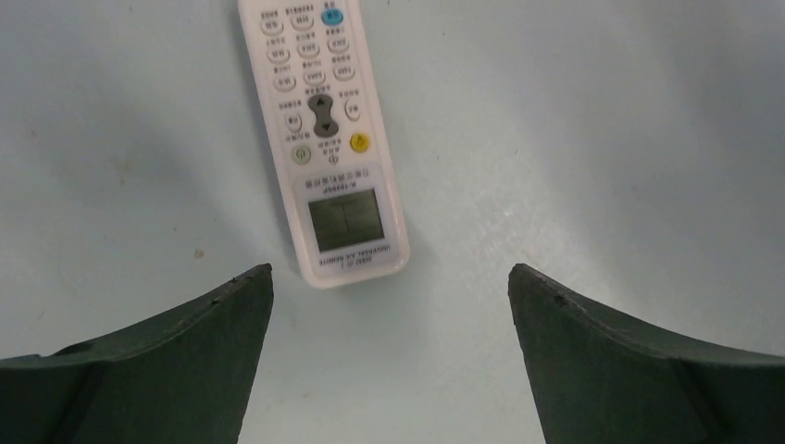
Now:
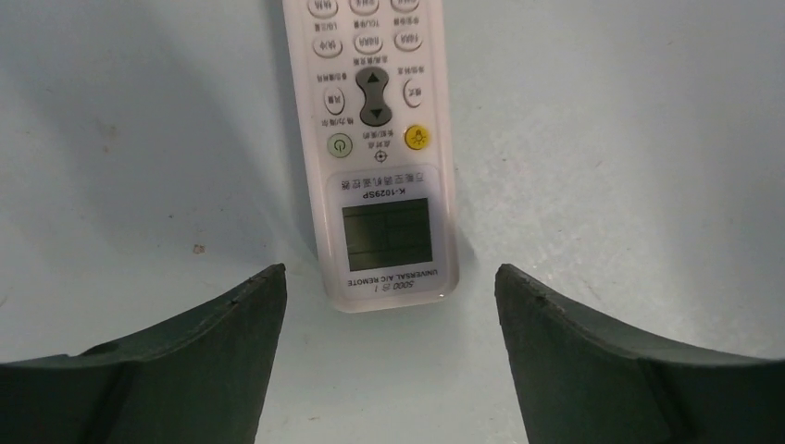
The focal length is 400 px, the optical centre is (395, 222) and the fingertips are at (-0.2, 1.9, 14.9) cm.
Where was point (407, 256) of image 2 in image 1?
[364, 236]
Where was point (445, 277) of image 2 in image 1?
[397, 251]
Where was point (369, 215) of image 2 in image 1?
[330, 206]
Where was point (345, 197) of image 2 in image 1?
[309, 194]
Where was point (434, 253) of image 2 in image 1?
[385, 232]
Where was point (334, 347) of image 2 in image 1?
[316, 328]
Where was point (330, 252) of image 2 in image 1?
[302, 238]
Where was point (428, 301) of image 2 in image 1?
[385, 272]
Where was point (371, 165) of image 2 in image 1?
[327, 167]
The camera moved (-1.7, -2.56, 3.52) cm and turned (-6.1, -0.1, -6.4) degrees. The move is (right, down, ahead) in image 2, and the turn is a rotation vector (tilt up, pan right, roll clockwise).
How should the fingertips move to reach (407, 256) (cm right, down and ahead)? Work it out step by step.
Match in image 1: (364, 236)
Lens distortion: small
Corrected for the turn = (364, 236) rotated by (6.1, 0.1, 6.4) degrees = (366, 190)
Shift in y = 190 - 256 = -66 px
Pixels from centre = 190 - 222 = -32 px
Depth = (focal length × move down - pixels from centre × move ahead) / shift = (400 × (-2.56) - (-32) × 3.52) / (-66) = (-1024 - (-112.64)) / (-66) = -911.36 / (-66) = 13.8 cm
Right of the camera = (x - centre x) × depth / focal length = (407 - 395) × 13.8 / 400 = 0.4 cm
Down from the camera = (y - centre y) × depth / focal length = (256 - 222) × 13.8 / 400 = 1.2 cm
From the fingertips = (right, down, depth) - fingertips = (0.4, 1.2, 13.8) - (-0.2, 1.9, 14.9) = (0.6, -0.7, -1.1) cm
Between the fingers? maybe
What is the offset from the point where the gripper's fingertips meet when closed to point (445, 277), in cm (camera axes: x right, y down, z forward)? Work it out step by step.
Match in image 1: (397, 251)
Lens distortion: small
Corrected for the turn = (397, 251) rotated by (6.1, 0.1, 6.4) degrees = (397, 209)
Shift in y = 209 - 277 = -68 px
Pixels from centre = 209 - 222 = -13 px
Depth = (focal length × move down - pixels from centre × move ahead) / shift = (400 × (-2.56) - (-13) × 3.52) / (-68) = (-1024 - (-45.76)) / (-68) = -978.24 / (-68) = 14.4 cm
Right of the camera = (x - centre x) × depth / focal length = (445 - 395) × 14.4 / 400 = 1.8 cm
Down from the camera = (y - centre y) × depth / focal length = (277 - 222) × 14.4 / 400 = 2.0 cm
From the fingertips = (right, down, depth) - fingertips = (1.8, 2.0, 14.4) - (-0.2, 1.9, 14.9) = (2.0, 0.1, -0.5) cm
Between the fingers? yes
